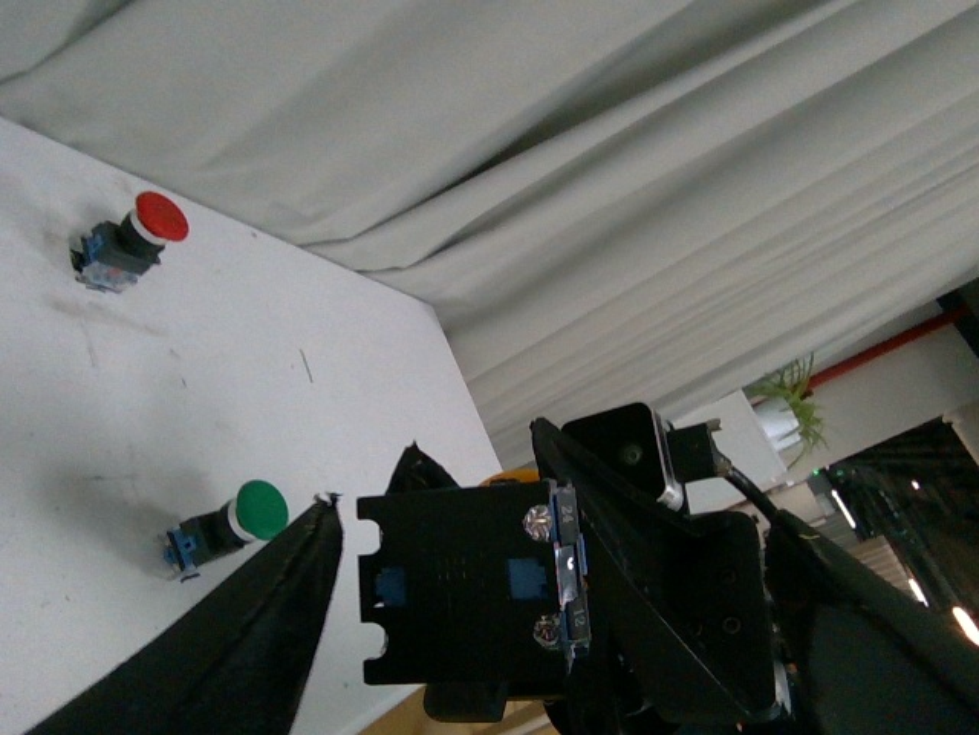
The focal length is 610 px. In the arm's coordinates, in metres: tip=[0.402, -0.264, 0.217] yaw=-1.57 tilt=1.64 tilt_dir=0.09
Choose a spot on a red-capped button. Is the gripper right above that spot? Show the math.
Red-capped button: at (158, 213)
Where the gripper would land: below the picture
Offset right in the picture ≈ -0.129 m
Offset up in the picture ≈ 0.333 m
Picture right, in the arm's axes = (cos(yaw), sin(yaw)) = (cos(-1.57), sin(-1.57)) = (0.001, -1.000)
Picture up, in the arm's axes = (-sin(yaw), cos(yaw)) = (1.000, 0.001)
Move = offset right × picture right + offset up × picture up = -0.129 × (0.001, -1.000) + 0.333 × (1.000, 0.001) = (0.333, 0.129) m
Goal = tip + move = (0.402, -0.264) + (0.333, 0.129) = (0.735, -0.135) m
Distance to move = √(0.333² + 0.129²) = 0.357 m
Lined up (within 0.02 m)? 0.357 ≥ 0.02, so no
